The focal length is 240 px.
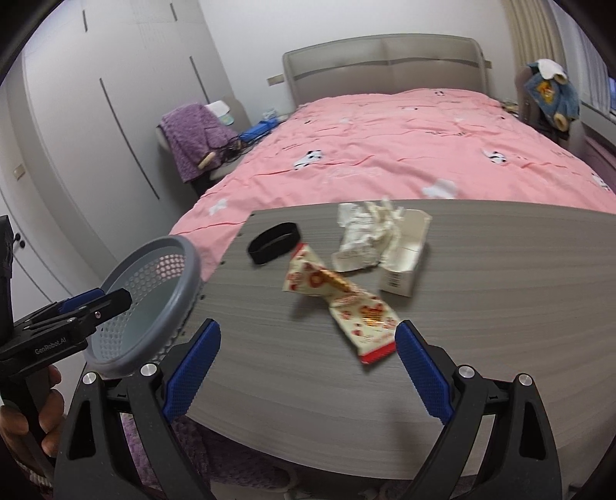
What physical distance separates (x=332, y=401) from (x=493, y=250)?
8.71 inches

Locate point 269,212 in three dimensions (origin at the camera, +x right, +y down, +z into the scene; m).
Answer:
(-0.062, -0.072, 0.368)

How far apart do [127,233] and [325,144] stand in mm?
1193

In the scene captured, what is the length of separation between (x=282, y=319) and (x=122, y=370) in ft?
0.692

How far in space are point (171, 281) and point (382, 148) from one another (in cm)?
63.1

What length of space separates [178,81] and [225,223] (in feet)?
5.785

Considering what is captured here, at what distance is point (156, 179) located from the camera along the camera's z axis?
1.278 metres

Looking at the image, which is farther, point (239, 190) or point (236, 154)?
point (236, 154)

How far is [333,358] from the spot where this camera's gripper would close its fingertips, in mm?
70

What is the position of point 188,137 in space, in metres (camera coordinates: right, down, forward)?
(-0.671, -0.678, 1.080)

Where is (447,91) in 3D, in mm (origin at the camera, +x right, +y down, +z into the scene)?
(1132, -1359, 1320)

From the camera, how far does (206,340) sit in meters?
0.095

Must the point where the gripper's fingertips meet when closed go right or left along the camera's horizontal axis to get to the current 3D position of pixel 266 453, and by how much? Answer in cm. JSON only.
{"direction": "left", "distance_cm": 3.3}

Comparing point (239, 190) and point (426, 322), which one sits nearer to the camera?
point (426, 322)

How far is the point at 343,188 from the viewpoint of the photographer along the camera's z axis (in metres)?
0.512

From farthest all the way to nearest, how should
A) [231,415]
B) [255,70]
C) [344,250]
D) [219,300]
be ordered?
[255,70]
[219,300]
[344,250]
[231,415]

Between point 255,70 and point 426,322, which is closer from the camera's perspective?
point 426,322

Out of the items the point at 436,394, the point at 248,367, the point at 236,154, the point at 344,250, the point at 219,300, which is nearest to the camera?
the point at 436,394

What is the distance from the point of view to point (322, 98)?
5.902ft

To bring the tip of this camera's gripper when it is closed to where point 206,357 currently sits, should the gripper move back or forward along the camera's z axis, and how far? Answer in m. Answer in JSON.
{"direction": "back", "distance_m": 0.037}

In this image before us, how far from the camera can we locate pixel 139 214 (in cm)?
116.9

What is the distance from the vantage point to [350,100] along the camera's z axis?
1477 mm

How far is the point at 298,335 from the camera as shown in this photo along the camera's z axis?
204 mm

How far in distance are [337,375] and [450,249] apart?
0.565 feet

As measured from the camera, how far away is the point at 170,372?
6.8cm

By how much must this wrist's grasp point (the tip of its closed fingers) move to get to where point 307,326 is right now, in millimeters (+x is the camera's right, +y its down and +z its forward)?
(-2, 26, 79)

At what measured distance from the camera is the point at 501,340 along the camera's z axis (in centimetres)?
13.8
